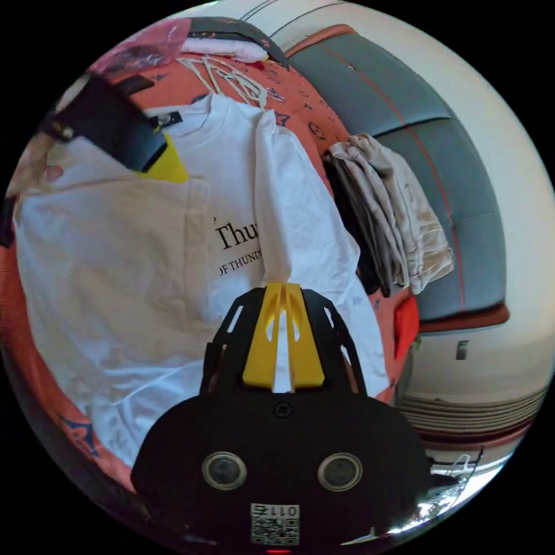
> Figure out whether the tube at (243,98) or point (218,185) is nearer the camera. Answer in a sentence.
There isn't a tube in this view.
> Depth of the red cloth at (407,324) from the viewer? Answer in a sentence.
The red cloth at (407,324) sits about 0.522 m away.
